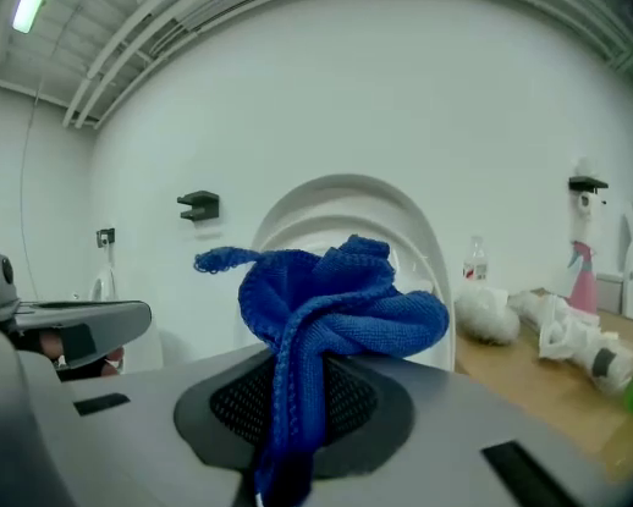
> Tell me how far into the scene the blue cloth near (330, 301) sits, measured from the camera.
The blue cloth near (330, 301) sits about 9.3 centimeters away.
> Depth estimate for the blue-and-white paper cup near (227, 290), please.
The camera can't see the blue-and-white paper cup from here.
> How far does pixel (269, 315) lie from the point of view of this shot?
About 9.4 centimeters.
